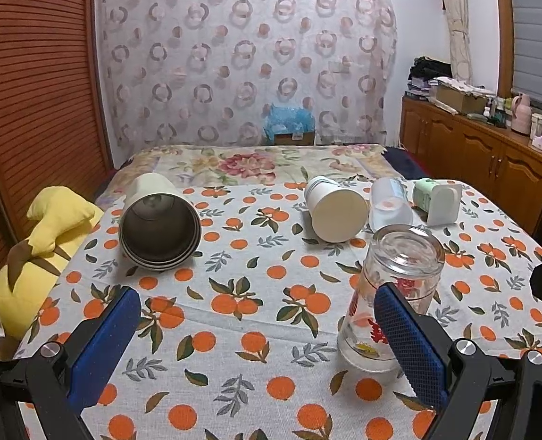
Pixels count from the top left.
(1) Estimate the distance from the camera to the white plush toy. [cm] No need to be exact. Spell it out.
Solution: No white plush toy visible
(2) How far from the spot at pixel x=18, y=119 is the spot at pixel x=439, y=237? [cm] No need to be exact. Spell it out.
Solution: One hundred six centimetres
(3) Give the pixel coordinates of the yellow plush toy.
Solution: x=42, y=248
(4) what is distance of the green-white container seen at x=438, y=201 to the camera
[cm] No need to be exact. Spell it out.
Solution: Thirty-six centimetres
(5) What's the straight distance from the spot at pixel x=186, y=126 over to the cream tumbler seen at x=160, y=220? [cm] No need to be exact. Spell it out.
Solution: One hundred ninety-nine centimetres
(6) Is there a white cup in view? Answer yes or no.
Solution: Yes
